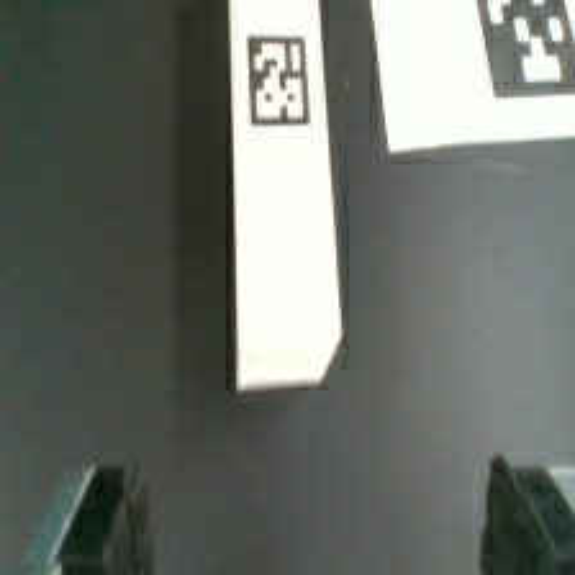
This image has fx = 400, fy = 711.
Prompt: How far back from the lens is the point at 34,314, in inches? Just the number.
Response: 5.5

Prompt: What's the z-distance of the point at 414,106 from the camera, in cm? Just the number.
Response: 17.5

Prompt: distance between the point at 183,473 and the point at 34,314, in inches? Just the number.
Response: 2.4

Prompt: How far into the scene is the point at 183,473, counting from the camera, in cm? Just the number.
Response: 13.5

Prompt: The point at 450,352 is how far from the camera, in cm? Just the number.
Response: 15.5

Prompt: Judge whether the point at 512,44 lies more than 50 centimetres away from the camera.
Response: No

